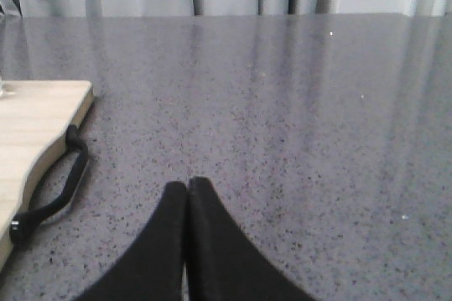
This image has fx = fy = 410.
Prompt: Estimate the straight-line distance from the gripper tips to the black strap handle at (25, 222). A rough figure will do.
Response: 141 millimetres

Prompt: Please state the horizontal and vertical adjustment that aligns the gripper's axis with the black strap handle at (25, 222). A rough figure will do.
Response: left by 88 millimetres / down by 69 millimetres

